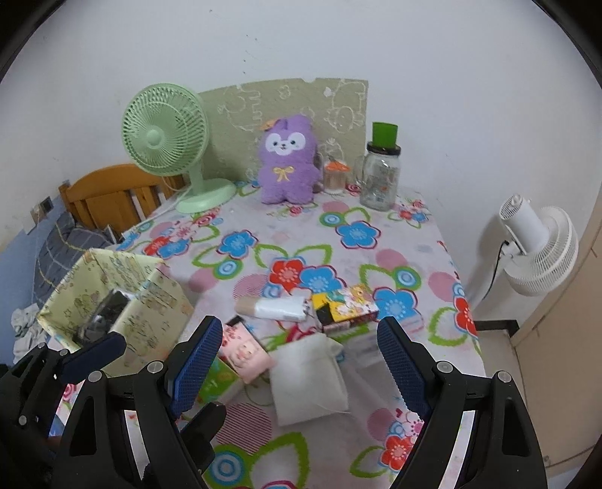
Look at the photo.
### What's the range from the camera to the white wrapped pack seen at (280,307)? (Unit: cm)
27.8 cm

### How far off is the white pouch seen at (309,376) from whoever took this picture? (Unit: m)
0.206 m

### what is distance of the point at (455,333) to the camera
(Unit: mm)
246 mm

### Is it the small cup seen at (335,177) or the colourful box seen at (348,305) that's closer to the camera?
the colourful box

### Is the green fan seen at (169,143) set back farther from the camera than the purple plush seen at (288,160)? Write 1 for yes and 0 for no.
0

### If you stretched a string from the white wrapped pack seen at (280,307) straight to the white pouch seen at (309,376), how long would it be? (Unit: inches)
3.8 in

